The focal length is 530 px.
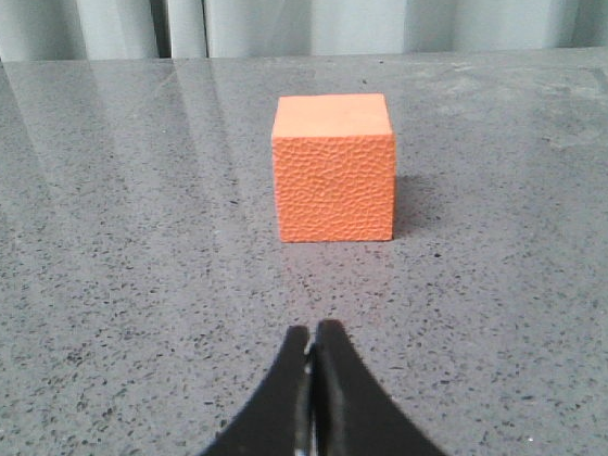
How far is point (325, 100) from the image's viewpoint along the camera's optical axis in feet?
0.964

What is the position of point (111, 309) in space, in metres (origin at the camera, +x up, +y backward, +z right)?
(-0.036, -0.241, -0.086)

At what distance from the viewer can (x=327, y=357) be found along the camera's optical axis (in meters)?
0.096

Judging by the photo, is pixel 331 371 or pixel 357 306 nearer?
pixel 331 371

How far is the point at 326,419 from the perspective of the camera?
0.085 m

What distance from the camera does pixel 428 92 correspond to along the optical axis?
19.24 inches

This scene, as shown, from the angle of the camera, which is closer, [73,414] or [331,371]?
[331,371]

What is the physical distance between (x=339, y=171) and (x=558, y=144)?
0.202 m

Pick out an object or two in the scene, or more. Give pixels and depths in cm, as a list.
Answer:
- pebbled orange cube (333, 181): 26.1 cm

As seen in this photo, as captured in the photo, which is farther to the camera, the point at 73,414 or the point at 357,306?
the point at 357,306

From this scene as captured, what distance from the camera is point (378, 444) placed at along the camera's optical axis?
0.231 feet

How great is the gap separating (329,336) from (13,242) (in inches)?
9.83

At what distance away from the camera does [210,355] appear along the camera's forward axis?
214 millimetres

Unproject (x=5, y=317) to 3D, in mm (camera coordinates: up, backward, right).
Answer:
(-39, -241, -131)

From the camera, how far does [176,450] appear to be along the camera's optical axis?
179 mm

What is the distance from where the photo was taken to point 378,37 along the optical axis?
613 millimetres

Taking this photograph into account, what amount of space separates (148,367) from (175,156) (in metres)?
0.208

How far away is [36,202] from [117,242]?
83 millimetres
